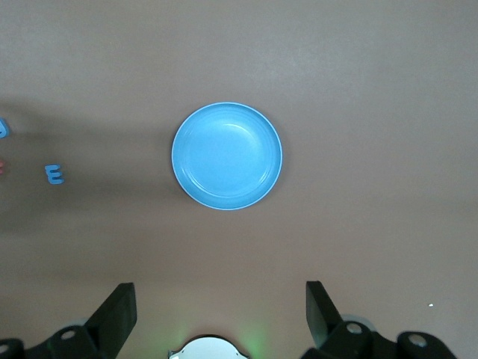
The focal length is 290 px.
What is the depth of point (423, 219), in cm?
58.5
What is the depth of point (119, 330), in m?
0.129
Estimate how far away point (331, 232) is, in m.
0.589
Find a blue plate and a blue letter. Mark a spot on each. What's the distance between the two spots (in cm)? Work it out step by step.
Blue plate: pixel (228, 156), depth ≈ 53.4 cm
Blue letter: pixel (54, 174), depth ≈ 53.6 cm
Offset across the image ≈ 32.6 cm
Depth offset = 53.6 - 53.4 = 0.2 cm
Total distance = √(offset across the image² + depth offset²) = √(32.6² + 0.2²) = 32.6 cm
